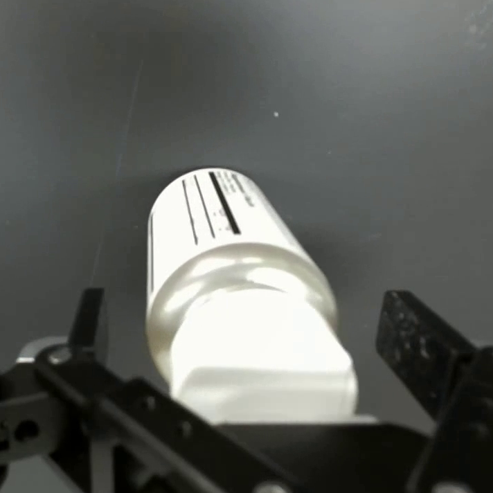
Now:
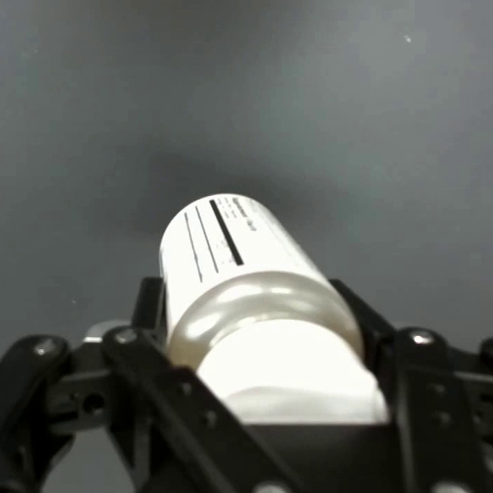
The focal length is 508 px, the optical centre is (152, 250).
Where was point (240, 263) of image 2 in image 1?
moved
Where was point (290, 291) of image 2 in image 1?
moved
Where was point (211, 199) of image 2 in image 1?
moved
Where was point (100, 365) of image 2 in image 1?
on the gripper
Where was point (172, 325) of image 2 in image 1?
moved
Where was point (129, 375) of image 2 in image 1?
on the gripper
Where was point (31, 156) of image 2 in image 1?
out of view
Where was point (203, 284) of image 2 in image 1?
moved
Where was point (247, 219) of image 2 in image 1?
moved
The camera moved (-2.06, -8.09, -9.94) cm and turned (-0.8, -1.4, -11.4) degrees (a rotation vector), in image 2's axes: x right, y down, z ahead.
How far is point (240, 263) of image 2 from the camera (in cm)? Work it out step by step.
In image 1: it moved, so can't triangulate
Estimated depth ≈ 13.8 cm
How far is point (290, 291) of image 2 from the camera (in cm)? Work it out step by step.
In image 1: it moved, so can't triangulate
Estimated depth ≈ 13.0 cm
